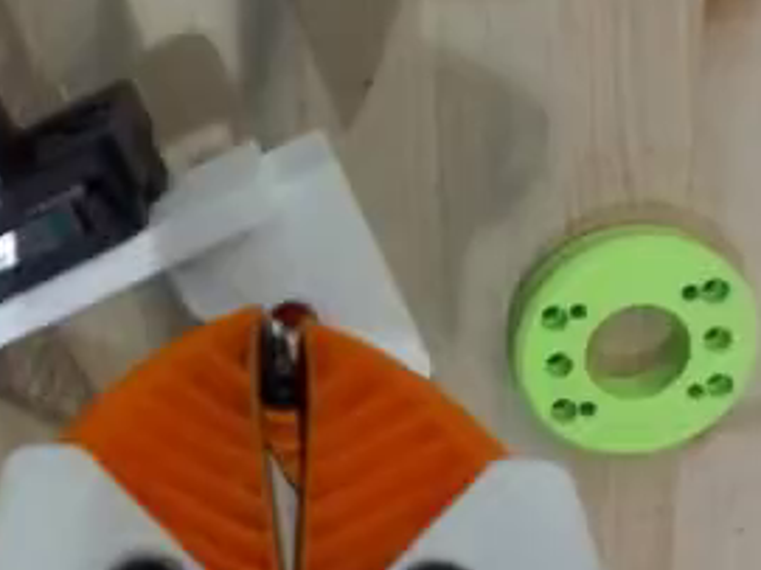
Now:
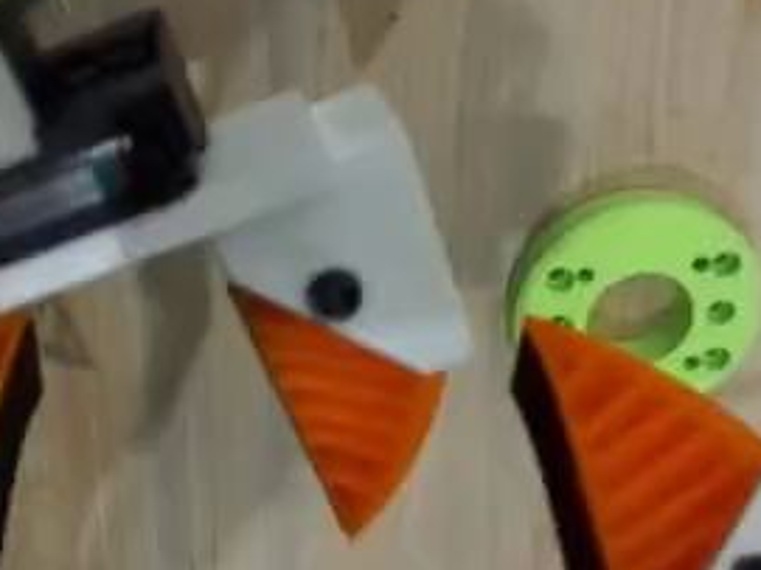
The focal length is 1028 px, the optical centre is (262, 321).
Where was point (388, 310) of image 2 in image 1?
hidden
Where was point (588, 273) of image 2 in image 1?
[580, 310]
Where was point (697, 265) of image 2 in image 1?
[687, 294]
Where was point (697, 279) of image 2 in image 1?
[689, 308]
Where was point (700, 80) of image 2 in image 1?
[668, 117]
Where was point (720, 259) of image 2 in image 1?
[708, 287]
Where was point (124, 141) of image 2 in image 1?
[76, 191]
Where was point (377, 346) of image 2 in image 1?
hidden
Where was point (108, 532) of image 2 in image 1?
out of view
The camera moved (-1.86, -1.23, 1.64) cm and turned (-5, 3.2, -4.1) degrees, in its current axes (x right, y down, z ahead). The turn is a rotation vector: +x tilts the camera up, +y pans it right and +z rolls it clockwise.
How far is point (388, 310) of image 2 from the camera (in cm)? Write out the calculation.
Match in image 1: hidden, so can't triangulate
Estimated depth ≈ 19.7 cm
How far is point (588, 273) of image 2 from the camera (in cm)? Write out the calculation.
Match in image 1: (580, 310)
Lens distortion: small
Corrected for the turn = (580, 310) rotated by (5, -3.2, 4.1) degrees = (522, 241)
Disparity in x = 522 - 588 = -66 px
Pixels from centre = 522 - 262 = 260 px
Depth = (focal length · move right - pixels from centre · move ahead) / disparity = (1028 · (-1.86) - 260 · 1.64) / (-66) = (-1912.08 - 426.4) / (-66) = -2338.48 / (-66) = 35.4 cm
